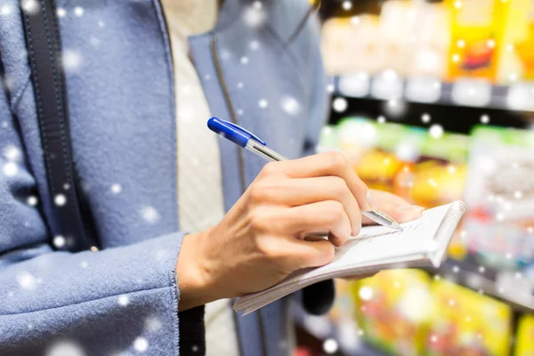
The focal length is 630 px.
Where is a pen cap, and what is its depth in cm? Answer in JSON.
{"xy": [231, 132], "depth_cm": 42.3}
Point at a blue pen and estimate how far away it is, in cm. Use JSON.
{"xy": [273, 155], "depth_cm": 42.5}
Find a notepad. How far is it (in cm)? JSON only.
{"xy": [374, 254], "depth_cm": 38.9}
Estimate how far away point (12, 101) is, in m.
0.455
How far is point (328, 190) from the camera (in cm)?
39.5
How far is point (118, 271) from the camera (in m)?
0.432
